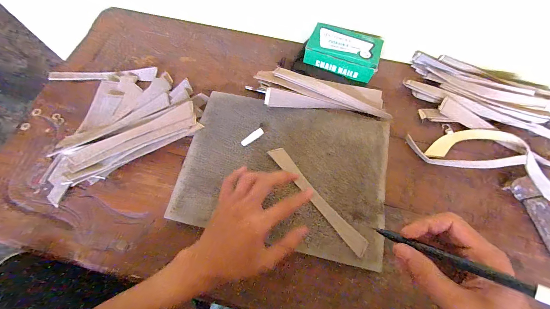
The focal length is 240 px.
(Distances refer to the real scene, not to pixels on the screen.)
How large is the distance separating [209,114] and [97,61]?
25.7 centimetres

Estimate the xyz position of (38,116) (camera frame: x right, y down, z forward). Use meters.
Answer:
(-0.384, -0.062, 0.391)

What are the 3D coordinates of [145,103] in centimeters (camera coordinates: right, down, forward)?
(-21.0, -8.3, 39.1)

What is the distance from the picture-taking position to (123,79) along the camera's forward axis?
1.355ft

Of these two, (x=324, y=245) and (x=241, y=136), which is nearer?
(x=324, y=245)

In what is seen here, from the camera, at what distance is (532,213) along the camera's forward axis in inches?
13.29

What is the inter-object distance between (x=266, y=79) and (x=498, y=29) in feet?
2.178

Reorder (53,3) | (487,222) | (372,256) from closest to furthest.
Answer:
(372,256) < (487,222) < (53,3)

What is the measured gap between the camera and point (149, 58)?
1.461ft

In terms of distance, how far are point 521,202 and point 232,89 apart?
0.472 meters

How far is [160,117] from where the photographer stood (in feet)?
1.224

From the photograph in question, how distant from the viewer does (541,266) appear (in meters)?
0.321

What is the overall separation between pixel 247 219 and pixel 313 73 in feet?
0.935

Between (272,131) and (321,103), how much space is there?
0.293 feet

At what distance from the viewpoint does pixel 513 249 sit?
0.330m

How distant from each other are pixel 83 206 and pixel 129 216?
61mm

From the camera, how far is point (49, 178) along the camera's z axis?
35.2 cm

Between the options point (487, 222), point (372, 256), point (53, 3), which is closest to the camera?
point (372, 256)

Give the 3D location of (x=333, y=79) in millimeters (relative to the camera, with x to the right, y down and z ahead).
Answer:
(101, -131, 419)

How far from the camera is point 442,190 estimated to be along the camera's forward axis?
0.351 meters

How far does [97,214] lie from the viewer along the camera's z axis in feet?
1.117

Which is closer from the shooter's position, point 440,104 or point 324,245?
point 324,245
